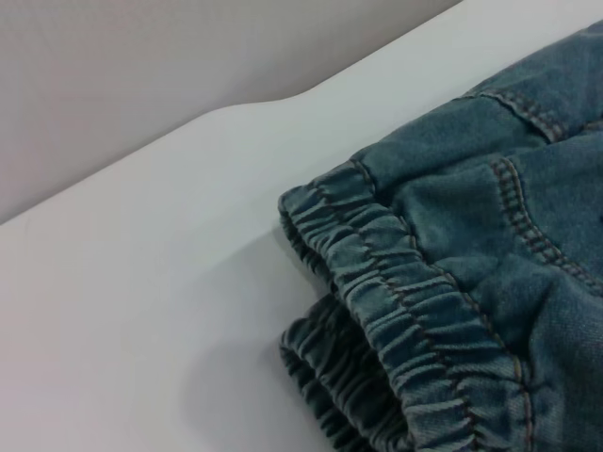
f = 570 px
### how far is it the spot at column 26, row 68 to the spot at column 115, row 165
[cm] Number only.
7.2

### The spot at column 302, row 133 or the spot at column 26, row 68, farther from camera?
spot at column 302, row 133

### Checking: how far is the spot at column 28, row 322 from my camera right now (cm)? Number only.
27.3

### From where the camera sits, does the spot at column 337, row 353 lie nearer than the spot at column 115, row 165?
Yes

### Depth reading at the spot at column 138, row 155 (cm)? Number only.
32.4

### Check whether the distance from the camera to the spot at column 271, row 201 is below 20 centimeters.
No

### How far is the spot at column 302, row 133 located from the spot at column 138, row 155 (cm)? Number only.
9.4

